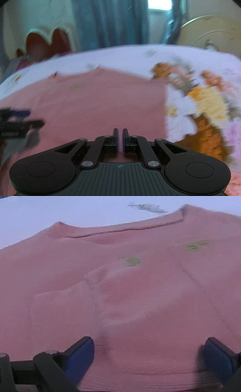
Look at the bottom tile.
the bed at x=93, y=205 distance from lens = 35.0 cm
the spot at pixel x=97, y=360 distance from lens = 15.3 cm
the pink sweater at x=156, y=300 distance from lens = 19.0 cm
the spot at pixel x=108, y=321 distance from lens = 17.6 cm
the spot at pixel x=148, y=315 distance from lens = 17.9 cm
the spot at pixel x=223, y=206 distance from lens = 33.8 cm
